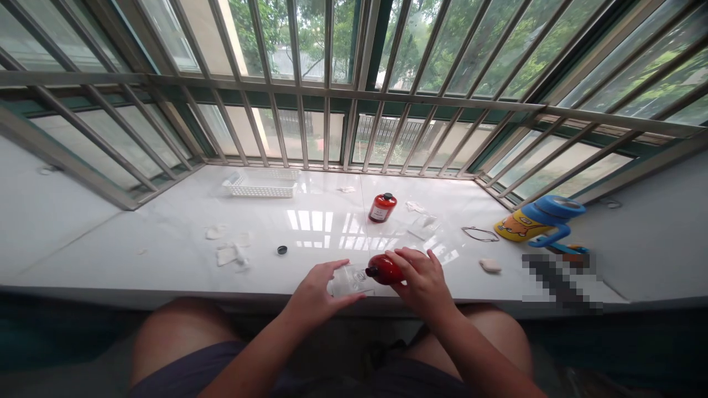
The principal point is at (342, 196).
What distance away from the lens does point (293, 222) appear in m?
1.283

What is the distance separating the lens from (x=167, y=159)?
4.924 feet

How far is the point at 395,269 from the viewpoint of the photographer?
1.076 feet

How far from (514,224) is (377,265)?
52.9 centimetres

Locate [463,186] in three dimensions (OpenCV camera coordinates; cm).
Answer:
(62.0, -6.6, 87.8)

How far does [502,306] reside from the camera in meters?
0.537

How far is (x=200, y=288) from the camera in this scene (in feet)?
1.339

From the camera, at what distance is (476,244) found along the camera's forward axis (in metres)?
1.033

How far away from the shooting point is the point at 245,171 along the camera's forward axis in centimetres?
74.2

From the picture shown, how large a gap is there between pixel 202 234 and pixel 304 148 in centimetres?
56.2

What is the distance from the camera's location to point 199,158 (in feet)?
2.718

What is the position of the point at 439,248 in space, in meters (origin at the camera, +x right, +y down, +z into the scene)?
(0.694, 0.491, 1.220)

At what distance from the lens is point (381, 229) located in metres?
0.586

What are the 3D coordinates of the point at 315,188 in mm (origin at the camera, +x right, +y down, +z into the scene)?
(-155, -59, 959)
